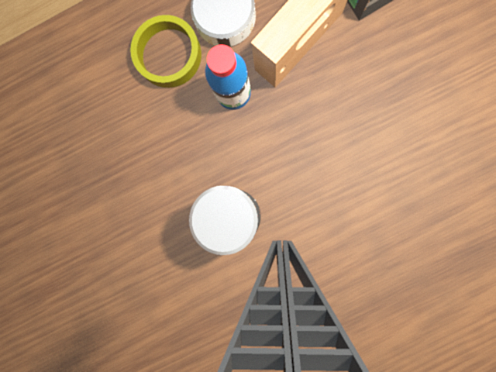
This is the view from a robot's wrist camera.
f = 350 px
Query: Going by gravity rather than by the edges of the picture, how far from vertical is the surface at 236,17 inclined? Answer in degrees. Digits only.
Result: 90
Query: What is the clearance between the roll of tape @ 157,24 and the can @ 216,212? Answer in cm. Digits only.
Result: 16.1
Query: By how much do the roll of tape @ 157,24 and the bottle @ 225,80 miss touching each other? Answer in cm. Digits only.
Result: 3.6
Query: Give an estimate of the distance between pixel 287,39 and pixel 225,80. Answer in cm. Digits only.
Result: 8.6
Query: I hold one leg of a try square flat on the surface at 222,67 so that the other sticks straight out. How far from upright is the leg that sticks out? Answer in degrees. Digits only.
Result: 0
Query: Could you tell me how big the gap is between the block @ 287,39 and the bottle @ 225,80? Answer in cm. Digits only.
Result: 1.9
